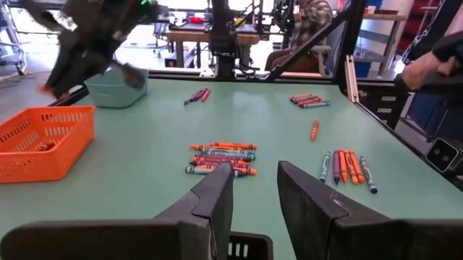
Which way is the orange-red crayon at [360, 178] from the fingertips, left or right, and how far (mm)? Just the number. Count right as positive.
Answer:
+185
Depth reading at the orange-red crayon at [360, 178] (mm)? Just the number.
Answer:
359
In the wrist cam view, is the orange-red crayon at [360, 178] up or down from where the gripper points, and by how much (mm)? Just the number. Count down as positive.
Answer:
+133
